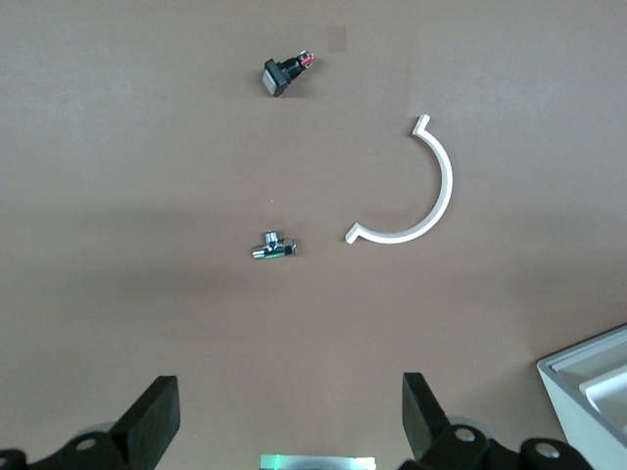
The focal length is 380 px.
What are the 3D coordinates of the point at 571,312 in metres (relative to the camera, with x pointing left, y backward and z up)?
(-0.387, -0.571, -0.112)

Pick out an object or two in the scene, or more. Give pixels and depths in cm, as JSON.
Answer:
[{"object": "small black switch", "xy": [285, 73], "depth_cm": 44.9}]

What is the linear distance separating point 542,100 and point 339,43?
0.278 metres

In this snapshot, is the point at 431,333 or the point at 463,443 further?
the point at 431,333

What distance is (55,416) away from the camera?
1.983 feet

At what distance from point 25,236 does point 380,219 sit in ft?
1.647

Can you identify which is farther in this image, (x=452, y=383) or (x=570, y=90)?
(x=452, y=383)

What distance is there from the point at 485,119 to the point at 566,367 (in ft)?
1.271

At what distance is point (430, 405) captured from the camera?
0.122 metres

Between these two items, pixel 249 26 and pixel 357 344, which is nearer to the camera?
pixel 249 26

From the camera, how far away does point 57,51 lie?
47.6 centimetres

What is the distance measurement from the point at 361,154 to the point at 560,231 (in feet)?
1.013

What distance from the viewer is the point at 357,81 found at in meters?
0.489

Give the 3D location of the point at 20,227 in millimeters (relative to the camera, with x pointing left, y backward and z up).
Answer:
(418, -530, 16)

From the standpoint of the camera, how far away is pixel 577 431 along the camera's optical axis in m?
0.531

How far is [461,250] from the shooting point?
1.789 ft

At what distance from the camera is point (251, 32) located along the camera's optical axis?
474 mm

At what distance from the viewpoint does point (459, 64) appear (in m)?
0.486
